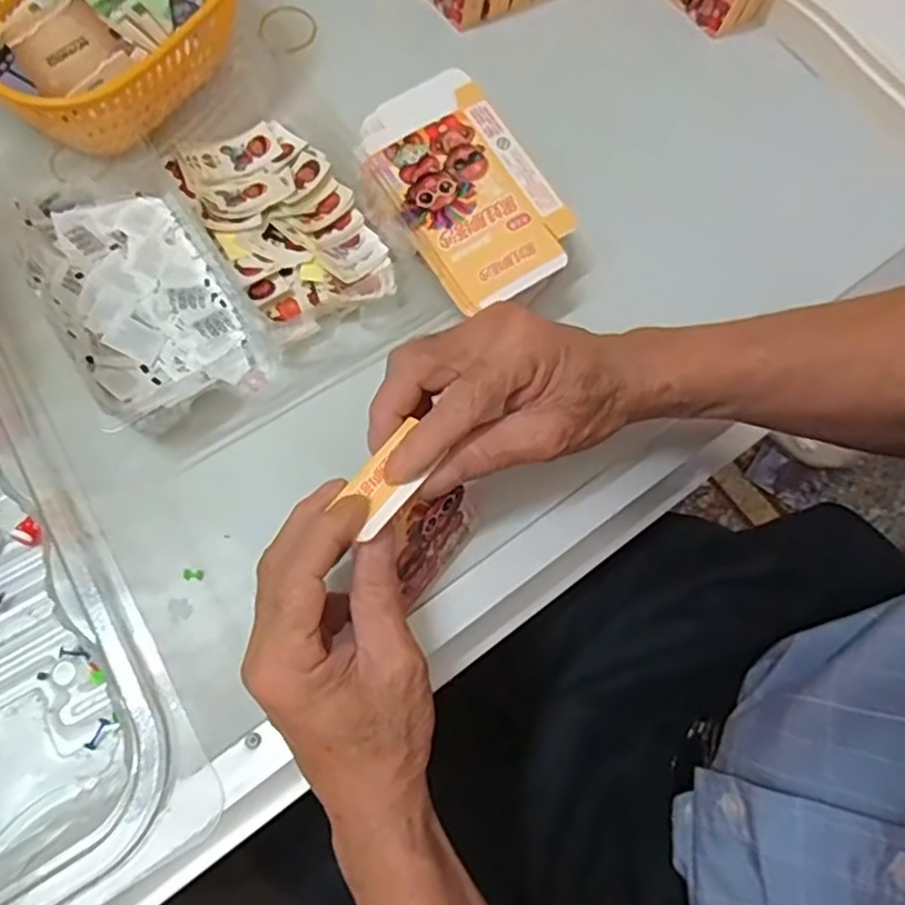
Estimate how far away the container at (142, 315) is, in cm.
41.5
